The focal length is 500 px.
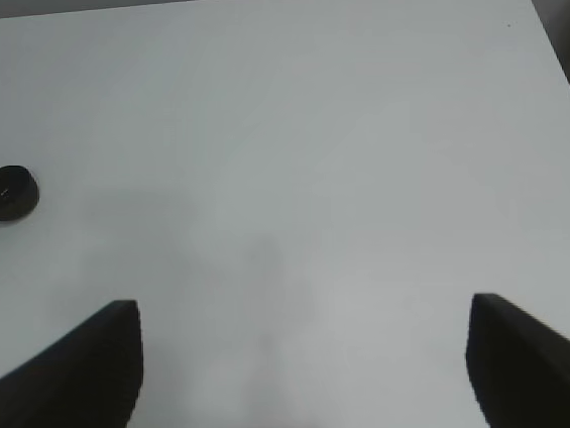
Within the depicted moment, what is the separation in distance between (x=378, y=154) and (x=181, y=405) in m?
0.253

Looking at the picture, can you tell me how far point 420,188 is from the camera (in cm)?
41.8

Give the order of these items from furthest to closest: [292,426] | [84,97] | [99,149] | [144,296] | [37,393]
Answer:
[84,97] > [99,149] > [144,296] > [292,426] > [37,393]

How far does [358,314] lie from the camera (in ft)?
1.195

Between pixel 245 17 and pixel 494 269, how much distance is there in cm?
37.3

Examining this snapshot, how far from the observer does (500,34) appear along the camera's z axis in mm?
511

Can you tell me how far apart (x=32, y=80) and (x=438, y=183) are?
0.417 metres

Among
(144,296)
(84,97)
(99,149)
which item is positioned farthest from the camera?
(84,97)

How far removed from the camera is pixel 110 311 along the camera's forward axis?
10.9 centimetres

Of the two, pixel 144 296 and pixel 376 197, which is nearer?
pixel 144 296

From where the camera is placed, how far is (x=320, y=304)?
0.371 m

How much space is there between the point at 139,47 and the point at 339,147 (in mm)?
254

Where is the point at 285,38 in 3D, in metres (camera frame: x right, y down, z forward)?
(0.000, -0.186, 0.533)

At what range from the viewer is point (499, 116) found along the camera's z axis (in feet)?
1.487

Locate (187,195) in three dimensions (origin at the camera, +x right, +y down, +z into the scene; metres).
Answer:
(-0.084, -0.016, 0.432)

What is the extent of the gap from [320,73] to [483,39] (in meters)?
0.171

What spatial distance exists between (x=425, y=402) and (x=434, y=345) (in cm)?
3.8

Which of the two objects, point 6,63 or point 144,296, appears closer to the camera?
point 144,296

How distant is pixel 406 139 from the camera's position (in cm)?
44.7

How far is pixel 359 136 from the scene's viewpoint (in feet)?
1.486

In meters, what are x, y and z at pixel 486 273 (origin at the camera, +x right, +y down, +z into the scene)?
(0.149, 0.043, 0.374)

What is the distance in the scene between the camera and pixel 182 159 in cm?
45.4

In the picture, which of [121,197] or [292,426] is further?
[121,197]
